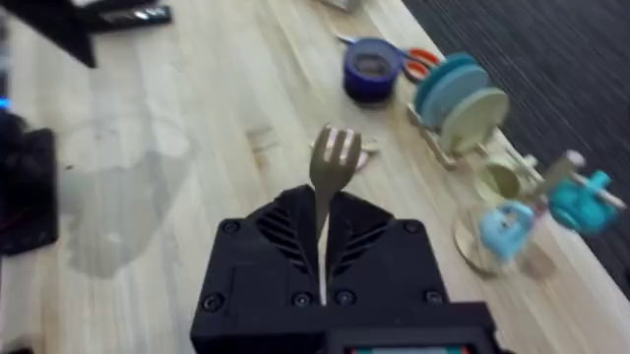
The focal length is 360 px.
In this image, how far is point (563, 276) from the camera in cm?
49.1

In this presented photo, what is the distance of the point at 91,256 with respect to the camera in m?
0.484

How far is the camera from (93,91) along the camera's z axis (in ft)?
2.040

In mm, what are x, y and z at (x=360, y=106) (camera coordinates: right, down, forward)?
(72, -114, 627)

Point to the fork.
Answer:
(331, 172)

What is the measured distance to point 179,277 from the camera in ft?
1.553

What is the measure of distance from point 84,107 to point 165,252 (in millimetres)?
309

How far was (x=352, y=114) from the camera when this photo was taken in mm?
618

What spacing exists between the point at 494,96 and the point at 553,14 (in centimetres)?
201.3

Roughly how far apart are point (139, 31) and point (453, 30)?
5.805ft

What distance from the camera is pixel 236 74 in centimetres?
65.2

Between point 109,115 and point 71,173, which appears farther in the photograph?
point 109,115

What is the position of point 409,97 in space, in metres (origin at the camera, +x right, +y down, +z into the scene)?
(0.161, -0.132, 0.641)

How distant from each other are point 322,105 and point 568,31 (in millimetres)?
1995

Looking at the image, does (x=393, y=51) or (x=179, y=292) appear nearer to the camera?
(x=179, y=292)

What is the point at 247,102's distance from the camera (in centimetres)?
62.2

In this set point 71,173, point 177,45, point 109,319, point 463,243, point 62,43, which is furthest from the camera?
point 177,45

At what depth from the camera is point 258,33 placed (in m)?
0.706
